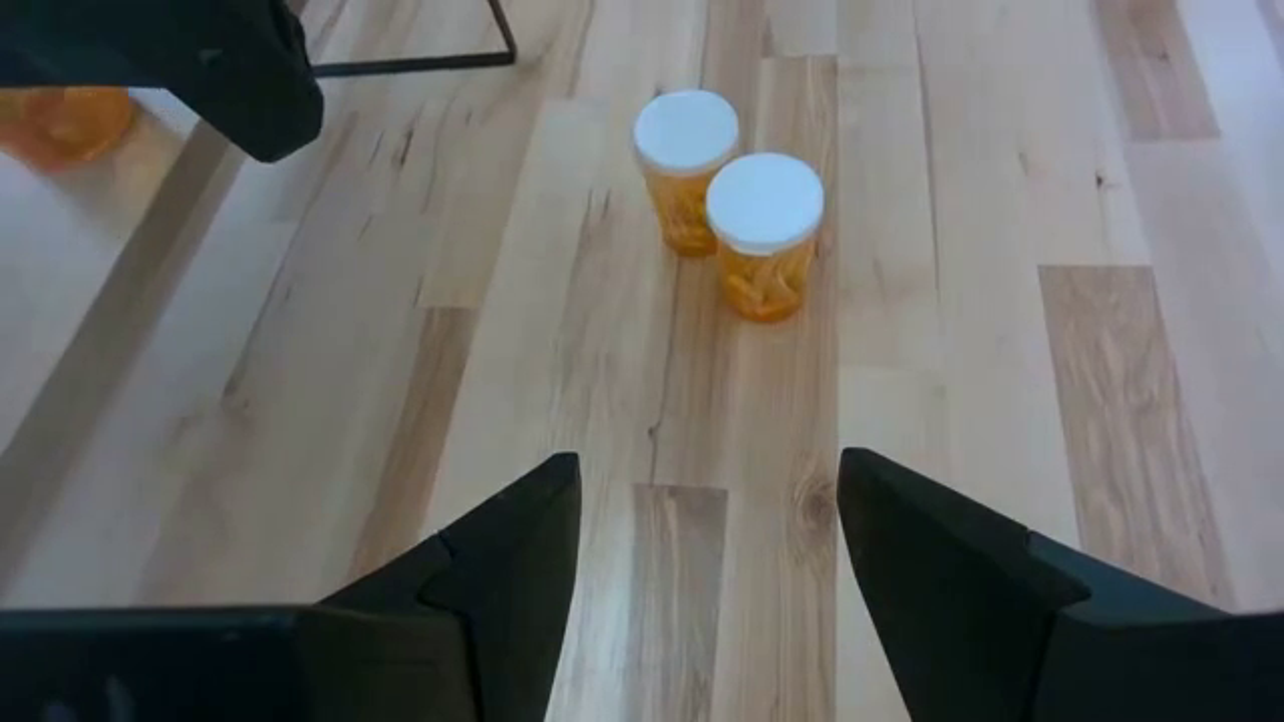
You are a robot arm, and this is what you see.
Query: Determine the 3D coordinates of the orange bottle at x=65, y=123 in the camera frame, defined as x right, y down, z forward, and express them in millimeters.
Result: (-176, -74, 194)
